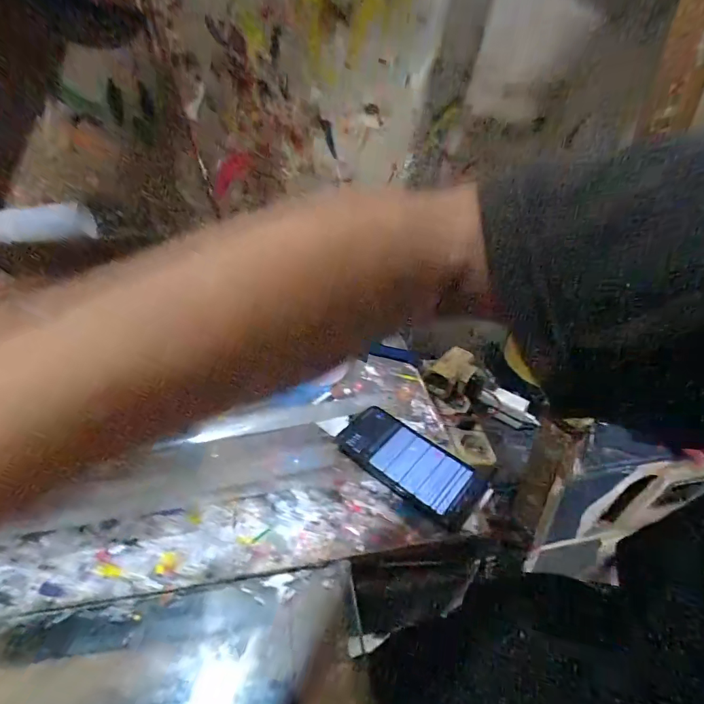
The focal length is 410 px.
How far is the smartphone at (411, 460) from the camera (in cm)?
43.0
